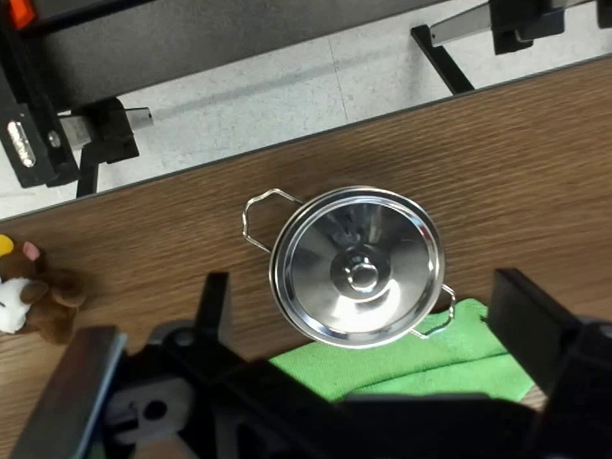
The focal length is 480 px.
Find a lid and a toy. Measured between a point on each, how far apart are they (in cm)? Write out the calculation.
Lid: at (357, 254), depth ≈ 26.8 cm
Toy: at (29, 296), depth ≈ 27.7 cm
Difference across the image ≈ 18.9 cm
Depth difference = 27.7 - 26.8 = 0.9 cm
Distance = sqrt(difference across the image^2 + depth difference^2) = sqrt(18.9^2 + 0.9^2) = 18.9 cm
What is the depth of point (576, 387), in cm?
9.0
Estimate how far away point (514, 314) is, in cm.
14.6
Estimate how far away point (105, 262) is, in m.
0.31
